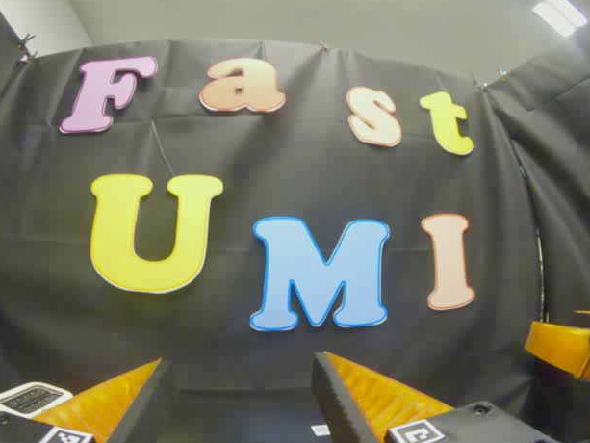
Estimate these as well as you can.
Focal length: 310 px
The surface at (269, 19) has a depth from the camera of 1.932 m.
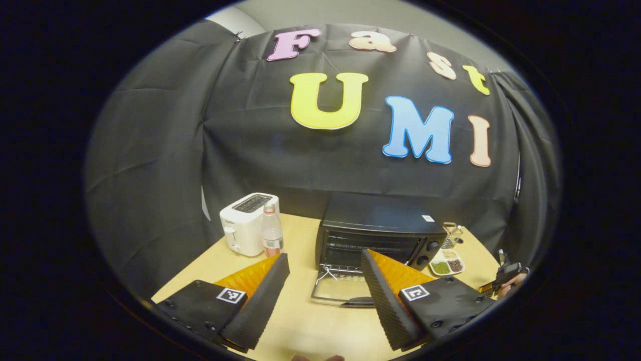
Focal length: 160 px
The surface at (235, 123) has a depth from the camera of 0.681 m.
